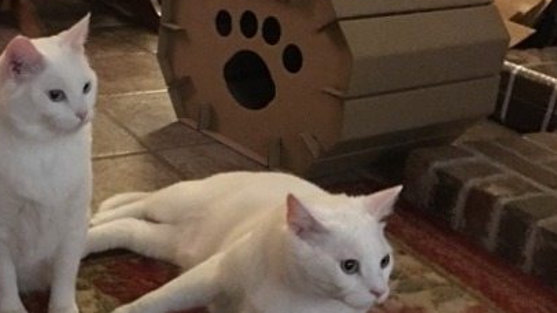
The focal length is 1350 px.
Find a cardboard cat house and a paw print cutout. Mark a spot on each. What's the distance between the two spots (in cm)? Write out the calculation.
Cardboard cat house: at (328, 48), depth: about 228.7 cm
Paw print cutout: at (253, 63), depth: about 262.3 cm
Offset across the image: about 9.4 cm
Depth offset = 262.3 - 228.7 = 33.6 cm
Straight-line distance = sqrt(offset across the image^2 + depth offset^2) = sqrt(9.4^2 + 33.6^2) = 34.9 cm
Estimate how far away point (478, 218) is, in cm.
224.8
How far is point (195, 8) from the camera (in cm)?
257.7
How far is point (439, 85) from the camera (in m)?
2.377
